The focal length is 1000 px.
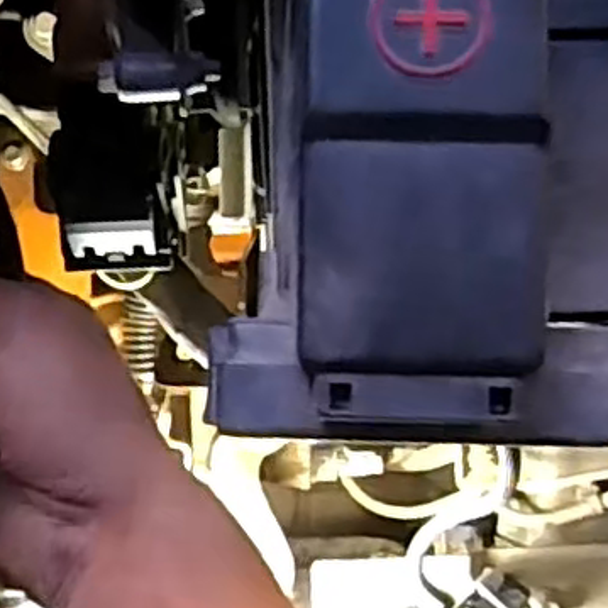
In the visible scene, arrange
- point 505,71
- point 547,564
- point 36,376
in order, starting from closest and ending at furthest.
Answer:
point 505,71 → point 36,376 → point 547,564

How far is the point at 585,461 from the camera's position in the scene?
56.5cm

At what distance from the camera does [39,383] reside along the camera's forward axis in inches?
10.59

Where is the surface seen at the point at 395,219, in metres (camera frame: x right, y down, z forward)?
(0.016, -0.016, 0.185)

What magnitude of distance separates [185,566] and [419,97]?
15.3 cm

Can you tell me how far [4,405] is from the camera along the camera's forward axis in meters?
0.270

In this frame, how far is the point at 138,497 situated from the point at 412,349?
0.122 m

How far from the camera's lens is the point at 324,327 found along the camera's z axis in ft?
0.604

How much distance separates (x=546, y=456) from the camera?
0.583 m

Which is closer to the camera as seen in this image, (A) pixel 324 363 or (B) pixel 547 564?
(A) pixel 324 363

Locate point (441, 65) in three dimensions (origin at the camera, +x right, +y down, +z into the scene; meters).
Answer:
(0.025, -0.044, 0.183)

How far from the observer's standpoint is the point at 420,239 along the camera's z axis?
0.608 feet

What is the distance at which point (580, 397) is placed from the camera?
0.198 metres

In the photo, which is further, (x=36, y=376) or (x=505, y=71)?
(x=36, y=376)

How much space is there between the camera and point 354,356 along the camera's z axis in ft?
0.608

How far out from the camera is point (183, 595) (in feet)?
0.901

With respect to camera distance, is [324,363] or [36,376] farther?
[36,376]

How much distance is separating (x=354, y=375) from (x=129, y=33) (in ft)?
0.382

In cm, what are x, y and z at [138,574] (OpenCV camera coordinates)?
(-4.6, 7.3, 27.6)

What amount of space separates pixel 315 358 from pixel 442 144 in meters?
0.045

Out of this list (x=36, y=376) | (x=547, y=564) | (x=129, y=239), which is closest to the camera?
(x=36, y=376)

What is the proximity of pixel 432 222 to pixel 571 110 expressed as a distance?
0.188 feet

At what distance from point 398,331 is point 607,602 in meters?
0.408
